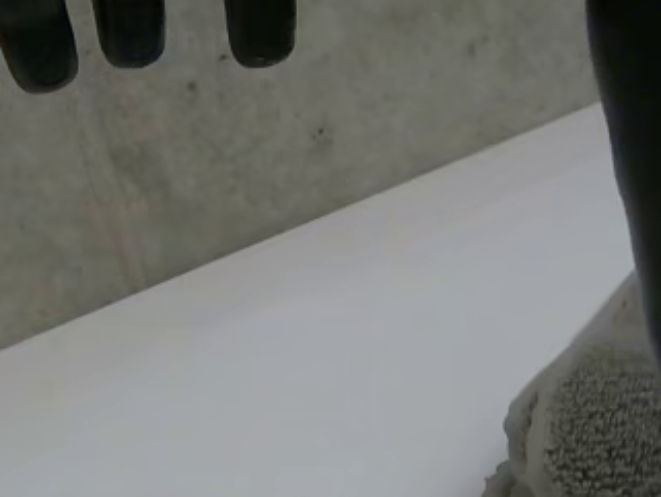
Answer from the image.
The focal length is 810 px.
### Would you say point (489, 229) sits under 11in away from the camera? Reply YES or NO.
NO

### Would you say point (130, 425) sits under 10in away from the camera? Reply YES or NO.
NO

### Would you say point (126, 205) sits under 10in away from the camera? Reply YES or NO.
NO

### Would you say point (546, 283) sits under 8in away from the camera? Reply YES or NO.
NO

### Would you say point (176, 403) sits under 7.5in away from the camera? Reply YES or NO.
NO

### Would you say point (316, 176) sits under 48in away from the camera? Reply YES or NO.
YES

